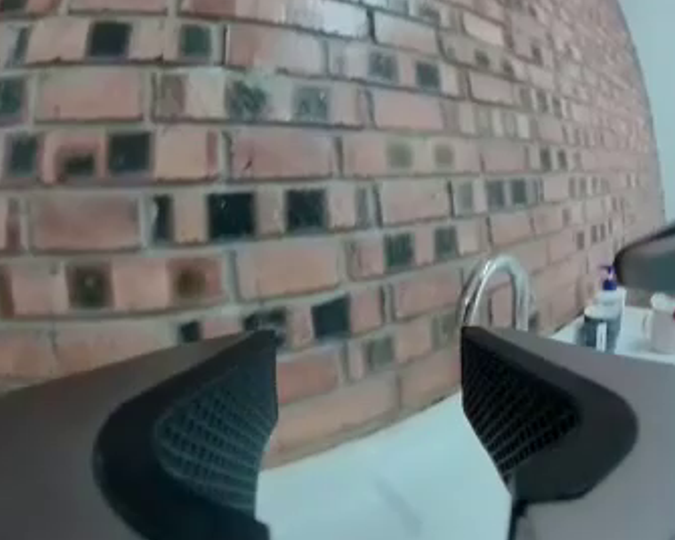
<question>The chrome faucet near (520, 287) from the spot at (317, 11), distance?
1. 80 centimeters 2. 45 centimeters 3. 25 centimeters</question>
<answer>2. 45 centimeters</answer>
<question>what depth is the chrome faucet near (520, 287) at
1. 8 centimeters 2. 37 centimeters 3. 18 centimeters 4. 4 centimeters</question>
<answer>2. 37 centimeters</answer>
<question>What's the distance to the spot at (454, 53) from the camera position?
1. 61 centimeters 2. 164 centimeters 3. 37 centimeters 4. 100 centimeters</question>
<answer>3. 37 centimeters</answer>
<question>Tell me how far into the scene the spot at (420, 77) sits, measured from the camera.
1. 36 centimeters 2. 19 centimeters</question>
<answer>1. 36 centimeters</answer>
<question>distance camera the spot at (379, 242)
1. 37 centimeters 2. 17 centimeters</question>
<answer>1. 37 centimeters</answer>
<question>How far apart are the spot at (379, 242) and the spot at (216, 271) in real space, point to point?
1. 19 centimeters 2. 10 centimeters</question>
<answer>1. 19 centimeters</answer>
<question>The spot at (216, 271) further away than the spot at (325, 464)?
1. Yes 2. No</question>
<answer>2. No</answer>
